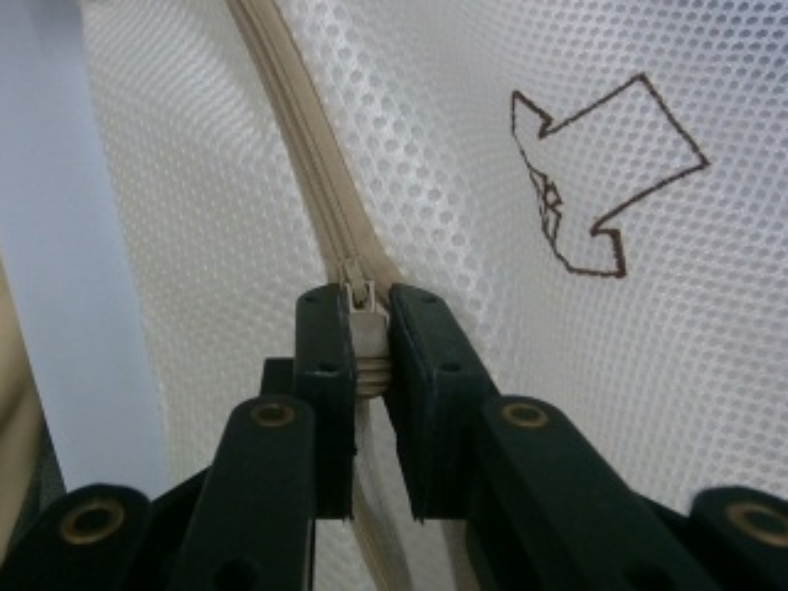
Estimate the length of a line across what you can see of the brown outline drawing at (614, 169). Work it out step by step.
True span ≈ 4.8 cm
Edge pixels: (541, 192), (696, 145)
Span in pixels = √((696 - 541)² + (192 - 145)²) = 162 px
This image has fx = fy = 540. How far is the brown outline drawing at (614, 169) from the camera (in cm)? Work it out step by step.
Depth = focal length × true span / span in pixels = 540 × 4.8 / 162 = 16.0 cm
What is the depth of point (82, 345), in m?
0.19
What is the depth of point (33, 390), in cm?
20.8
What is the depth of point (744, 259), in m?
0.16
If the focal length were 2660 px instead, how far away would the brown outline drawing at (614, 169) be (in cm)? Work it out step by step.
Depth = focal length × true span / span in pixels = 2660 × 4.8 / 162 = 78.8 cm
